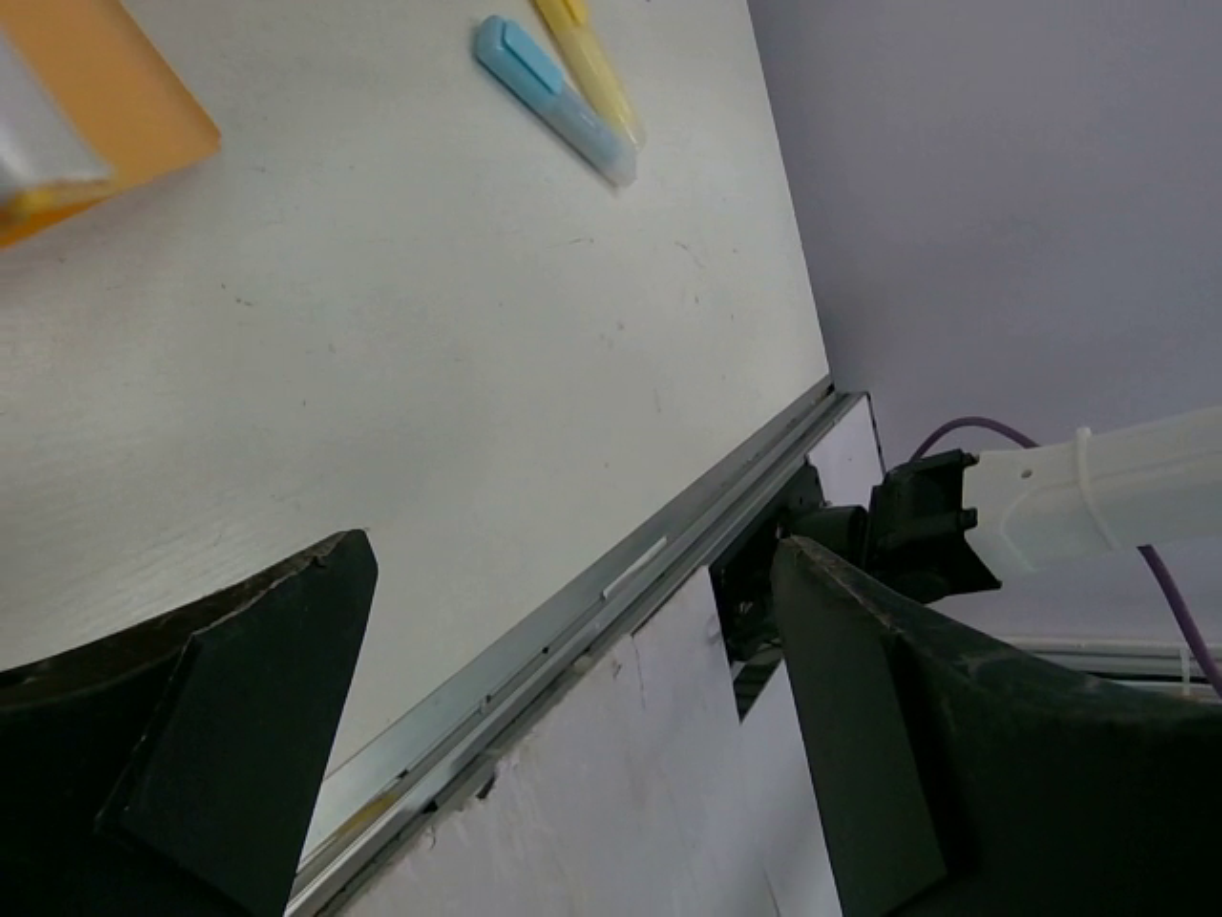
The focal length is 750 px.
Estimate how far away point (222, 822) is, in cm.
9.4
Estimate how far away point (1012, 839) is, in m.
0.06
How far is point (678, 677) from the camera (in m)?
0.43
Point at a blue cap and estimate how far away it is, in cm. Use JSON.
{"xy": [510, 56], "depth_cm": 34.2}
